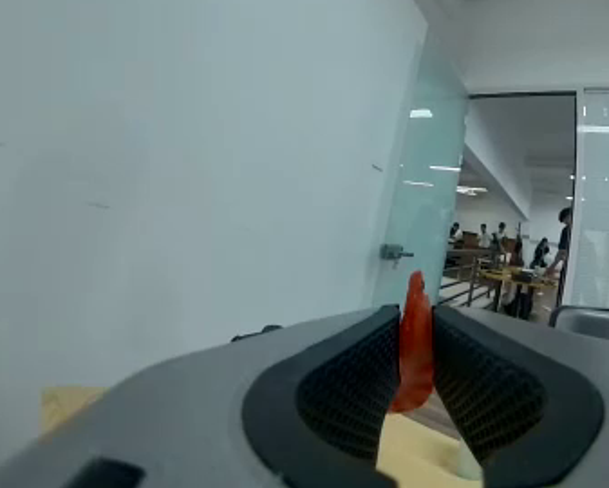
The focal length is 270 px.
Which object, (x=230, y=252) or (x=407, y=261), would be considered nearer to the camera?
(x=230, y=252)

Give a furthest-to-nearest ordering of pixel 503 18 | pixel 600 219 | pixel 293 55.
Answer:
pixel 503 18 > pixel 600 219 > pixel 293 55

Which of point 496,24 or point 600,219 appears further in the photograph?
point 496,24

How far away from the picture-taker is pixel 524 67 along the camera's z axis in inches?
50.68

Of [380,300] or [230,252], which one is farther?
[380,300]

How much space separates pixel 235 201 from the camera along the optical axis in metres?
0.918

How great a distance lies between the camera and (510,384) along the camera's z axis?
58 millimetres

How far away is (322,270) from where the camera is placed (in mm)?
1220

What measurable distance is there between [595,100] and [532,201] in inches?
96.15

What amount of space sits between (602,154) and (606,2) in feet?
4.573

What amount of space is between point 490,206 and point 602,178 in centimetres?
243.3

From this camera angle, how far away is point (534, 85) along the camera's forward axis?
125.6cm

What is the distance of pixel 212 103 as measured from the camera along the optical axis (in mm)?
782

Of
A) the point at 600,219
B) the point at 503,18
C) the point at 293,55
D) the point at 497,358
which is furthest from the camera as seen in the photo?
the point at 503,18

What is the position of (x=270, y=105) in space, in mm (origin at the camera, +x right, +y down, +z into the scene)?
(-140, -455, 888)

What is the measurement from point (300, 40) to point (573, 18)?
2.215m

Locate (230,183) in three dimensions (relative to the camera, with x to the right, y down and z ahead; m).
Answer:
(-0.237, -0.181, 0.891)

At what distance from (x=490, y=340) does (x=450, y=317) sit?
0.021 metres

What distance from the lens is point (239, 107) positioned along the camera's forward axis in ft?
2.725

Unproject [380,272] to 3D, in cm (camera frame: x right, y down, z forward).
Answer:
(36.5, 14.8, 135.1)

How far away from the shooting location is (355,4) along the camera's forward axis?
92.8 cm

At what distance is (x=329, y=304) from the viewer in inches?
50.89

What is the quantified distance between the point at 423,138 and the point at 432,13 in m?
1.358
